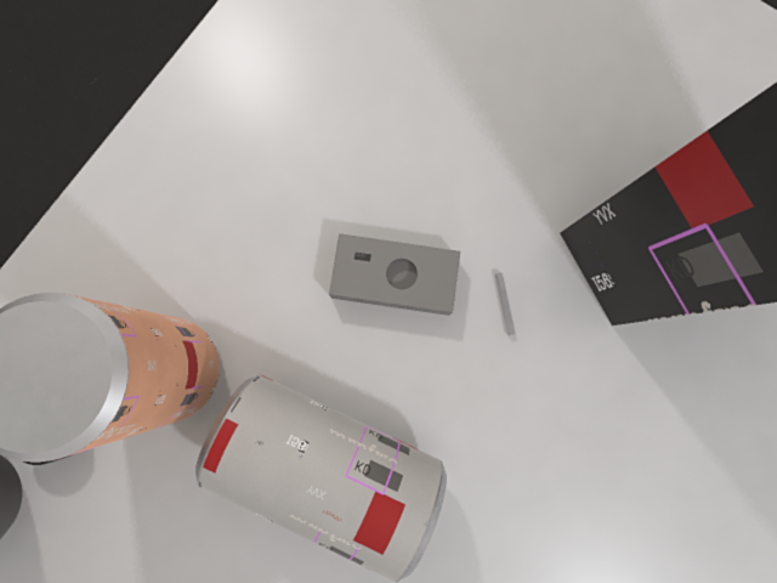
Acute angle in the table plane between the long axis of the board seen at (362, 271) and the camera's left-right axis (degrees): 8°
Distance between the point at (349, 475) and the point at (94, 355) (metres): 0.127 meters
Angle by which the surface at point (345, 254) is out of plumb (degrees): 90°
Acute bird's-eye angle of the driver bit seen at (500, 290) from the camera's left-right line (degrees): 80°
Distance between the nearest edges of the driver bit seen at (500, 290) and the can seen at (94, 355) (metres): 0.183 meters
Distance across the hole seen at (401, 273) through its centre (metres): 0.020 meters
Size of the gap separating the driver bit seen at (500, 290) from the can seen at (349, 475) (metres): 0.090 meters
